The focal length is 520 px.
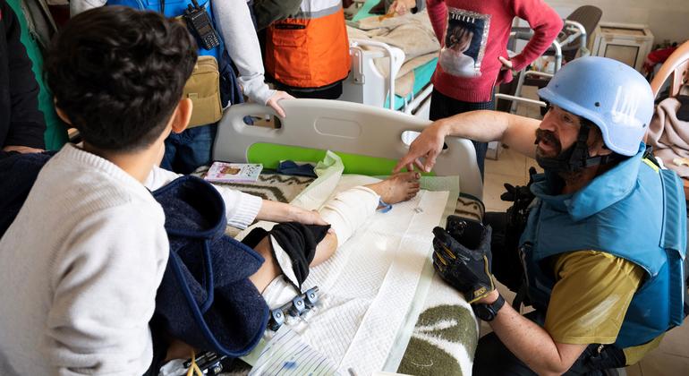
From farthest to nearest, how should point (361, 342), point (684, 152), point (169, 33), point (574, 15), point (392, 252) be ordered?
point (574, 15), point (684, 152), point (392, 252), point (361, 342), point (169, 33)

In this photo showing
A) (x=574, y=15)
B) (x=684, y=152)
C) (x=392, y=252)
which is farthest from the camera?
(x=574, y=15)

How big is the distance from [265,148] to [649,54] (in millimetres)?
3546

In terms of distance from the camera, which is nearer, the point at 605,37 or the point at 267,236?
the point at 267,236

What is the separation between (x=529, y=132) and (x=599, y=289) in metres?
0.69

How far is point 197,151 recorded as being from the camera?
205cm

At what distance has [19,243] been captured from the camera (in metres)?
0.80

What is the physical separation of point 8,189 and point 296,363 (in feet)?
2.22

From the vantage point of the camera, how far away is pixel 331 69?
95.0 inches

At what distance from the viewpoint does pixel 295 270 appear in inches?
51.7

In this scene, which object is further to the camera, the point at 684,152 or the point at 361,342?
the point at 684,152

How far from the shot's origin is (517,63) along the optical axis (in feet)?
7.82

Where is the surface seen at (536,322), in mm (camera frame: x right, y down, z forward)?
(521, 366, 1418)

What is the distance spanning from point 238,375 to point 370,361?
0.95ft

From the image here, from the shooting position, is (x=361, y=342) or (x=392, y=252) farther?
(x=392, y=252)

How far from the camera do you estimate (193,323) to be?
3.32 feet

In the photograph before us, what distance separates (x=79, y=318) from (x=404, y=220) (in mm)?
1076

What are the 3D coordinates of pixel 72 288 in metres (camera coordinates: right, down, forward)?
(-0.38, 0.14, 0.73)

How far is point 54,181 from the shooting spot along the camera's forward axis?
783 mm

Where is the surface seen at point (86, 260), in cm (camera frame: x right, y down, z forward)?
(-36, 10, 72)

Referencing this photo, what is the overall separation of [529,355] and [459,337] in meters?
0.19

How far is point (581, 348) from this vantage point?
125cm

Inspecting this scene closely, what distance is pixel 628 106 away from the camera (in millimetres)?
1259
